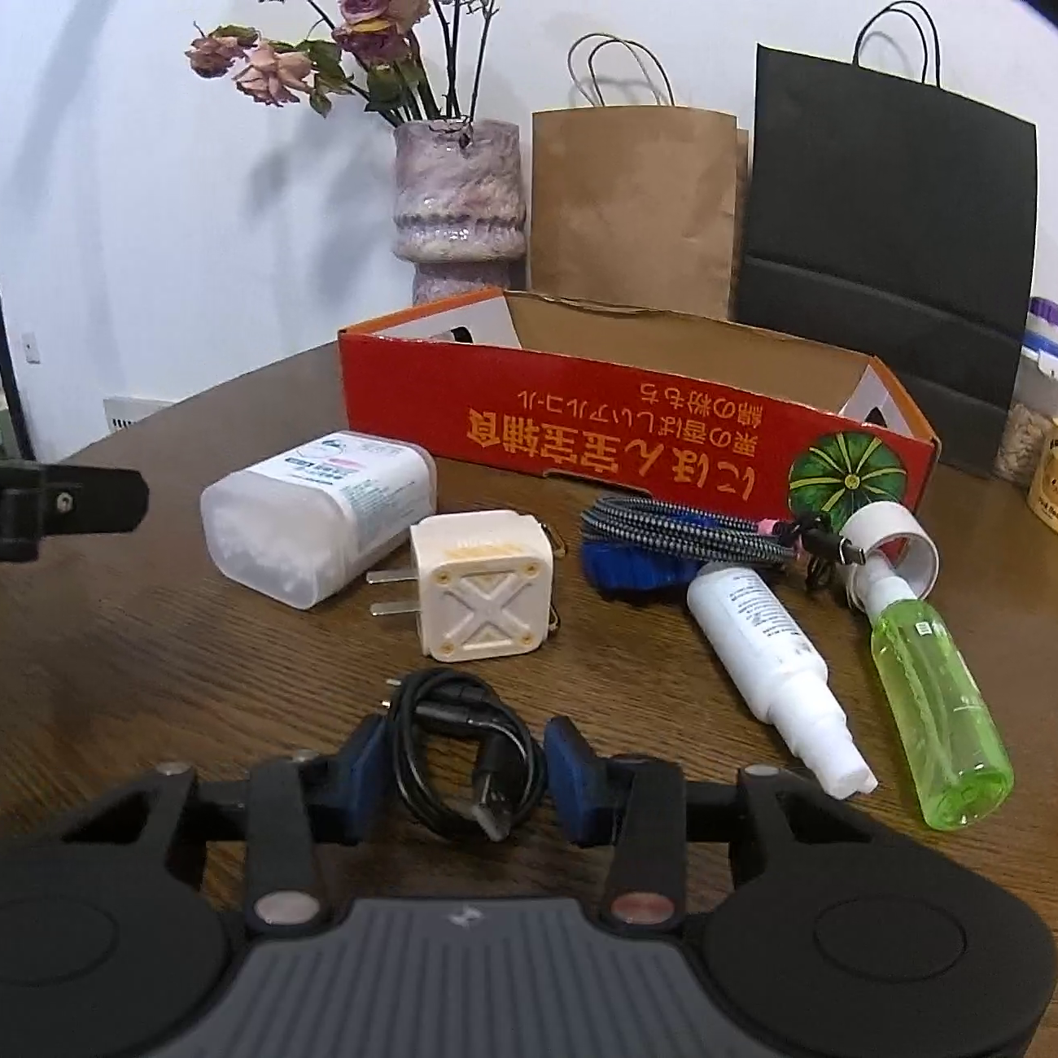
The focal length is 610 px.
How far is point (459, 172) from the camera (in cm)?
45.7
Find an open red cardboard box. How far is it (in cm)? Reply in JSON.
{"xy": [628, 422], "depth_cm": 27.7}
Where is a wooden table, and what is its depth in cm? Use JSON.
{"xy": [98, 692], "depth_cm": 18.7}
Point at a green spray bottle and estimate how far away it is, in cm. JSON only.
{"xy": [937, 708], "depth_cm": 14.1}
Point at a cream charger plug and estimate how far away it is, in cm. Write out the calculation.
Position in the image: (478, 585)
Edge pixels: (455, 513), (469, 660)
Span in pixels = √((469 - 455)² + (660 - 513)²) = 148 px
Actual span ≈ 4.9 cm
Depth = focal length × actual span / span in pixels = 610 × 4.9 / 148 = 20.2 cm
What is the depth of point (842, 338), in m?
0.389
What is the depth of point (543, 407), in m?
0.295
